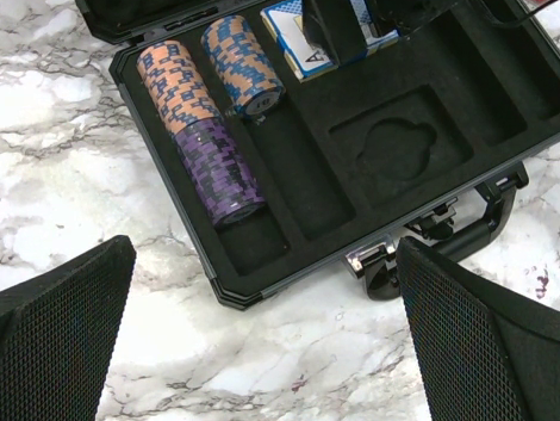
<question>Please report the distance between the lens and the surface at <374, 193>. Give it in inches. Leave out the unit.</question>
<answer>13.3</answer>
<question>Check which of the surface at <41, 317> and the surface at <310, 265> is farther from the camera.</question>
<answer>surface at <310, 265></answer>
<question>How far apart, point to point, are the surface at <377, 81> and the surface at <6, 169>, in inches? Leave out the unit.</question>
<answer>11.7</answer>
